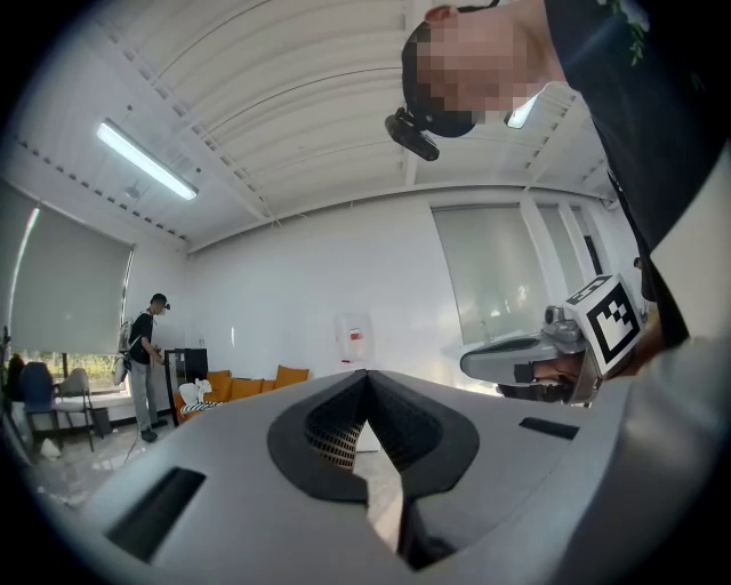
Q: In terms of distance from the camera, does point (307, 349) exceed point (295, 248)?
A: no
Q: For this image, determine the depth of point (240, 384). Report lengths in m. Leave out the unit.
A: 1.74
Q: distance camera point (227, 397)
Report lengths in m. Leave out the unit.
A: 1.63
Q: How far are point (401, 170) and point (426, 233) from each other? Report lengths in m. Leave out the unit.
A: 0.88
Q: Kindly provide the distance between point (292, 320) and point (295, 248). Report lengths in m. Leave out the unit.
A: 0.95
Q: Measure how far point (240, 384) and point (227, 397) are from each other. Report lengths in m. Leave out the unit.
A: 0.26
